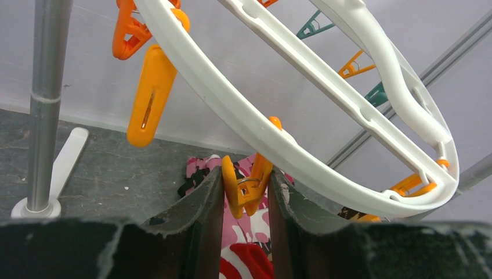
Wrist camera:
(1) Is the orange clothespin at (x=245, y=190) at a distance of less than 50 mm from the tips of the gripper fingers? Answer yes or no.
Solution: yes
